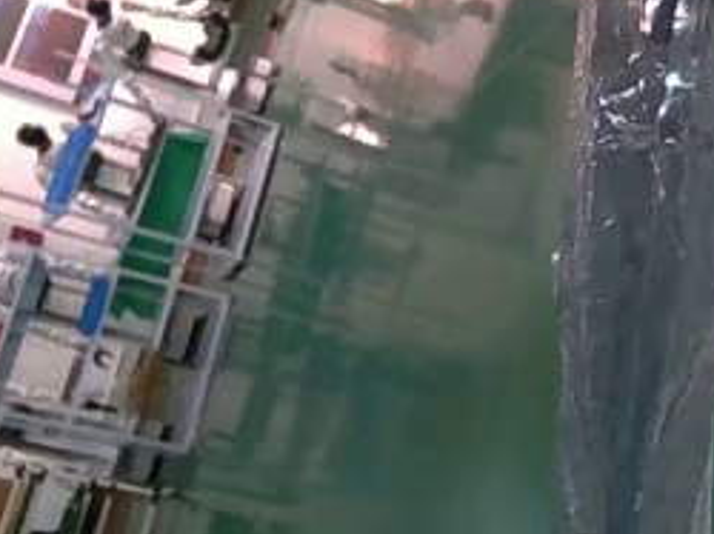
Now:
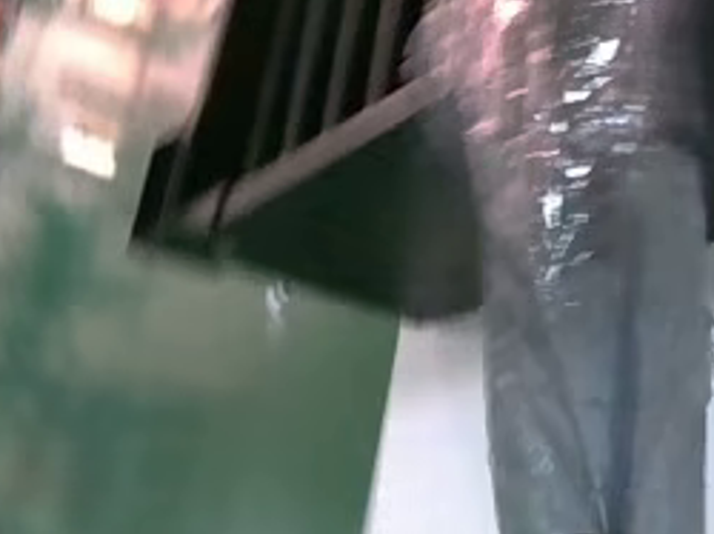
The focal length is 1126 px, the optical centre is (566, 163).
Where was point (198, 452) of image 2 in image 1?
[471, 403]
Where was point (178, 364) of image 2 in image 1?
[450, 320]
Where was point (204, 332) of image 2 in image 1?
[474, 291]
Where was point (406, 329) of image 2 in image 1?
out of view
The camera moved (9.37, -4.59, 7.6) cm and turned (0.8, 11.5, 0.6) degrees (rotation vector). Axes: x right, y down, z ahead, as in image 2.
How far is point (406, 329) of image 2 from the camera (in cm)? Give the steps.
In image 1: out of view, so can't triangulate
Depth ≈ 62.1 cm
